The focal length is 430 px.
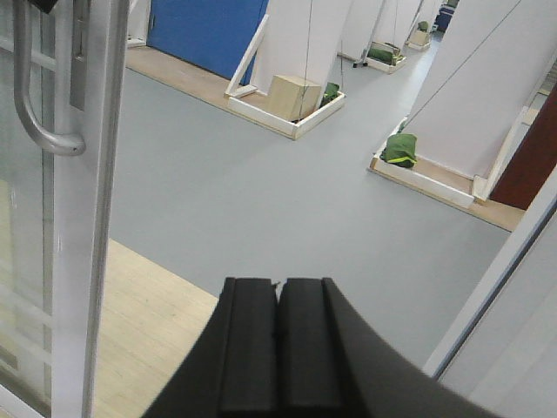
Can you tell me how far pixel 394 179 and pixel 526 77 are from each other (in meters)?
0.96

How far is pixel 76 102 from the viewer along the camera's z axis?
0.52 metres

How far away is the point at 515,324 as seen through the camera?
391 millimetres

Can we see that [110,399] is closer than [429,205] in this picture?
Yes

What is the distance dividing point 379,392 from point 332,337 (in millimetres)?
21

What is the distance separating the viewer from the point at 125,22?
437mm

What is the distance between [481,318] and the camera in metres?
0.40

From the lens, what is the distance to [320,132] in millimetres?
2905

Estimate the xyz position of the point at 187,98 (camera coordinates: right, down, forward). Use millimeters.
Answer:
(-587, -623, 2809)

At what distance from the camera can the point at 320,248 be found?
180.8 centimetres

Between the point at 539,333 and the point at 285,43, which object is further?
the point at 285,43

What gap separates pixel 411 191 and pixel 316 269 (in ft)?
3.52

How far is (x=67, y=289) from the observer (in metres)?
0.71

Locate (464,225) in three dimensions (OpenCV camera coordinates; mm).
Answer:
(1000, 165, 2318)

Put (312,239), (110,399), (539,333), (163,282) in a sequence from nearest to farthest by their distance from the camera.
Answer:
(539,333) → (110,399) → (163,282) → (312,239)

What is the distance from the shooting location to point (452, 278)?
1883mm

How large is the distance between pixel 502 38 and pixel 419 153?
0.83 metres

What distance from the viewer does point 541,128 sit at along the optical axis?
2.43 m

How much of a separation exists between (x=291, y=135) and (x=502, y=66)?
1.29 meters

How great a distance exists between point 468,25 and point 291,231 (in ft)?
5.51

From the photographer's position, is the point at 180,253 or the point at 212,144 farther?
the point at 212,144

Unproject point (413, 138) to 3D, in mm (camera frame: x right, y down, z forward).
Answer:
(873, -361, 2768)

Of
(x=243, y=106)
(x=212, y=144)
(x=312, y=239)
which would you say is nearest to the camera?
(x=312, y=239)
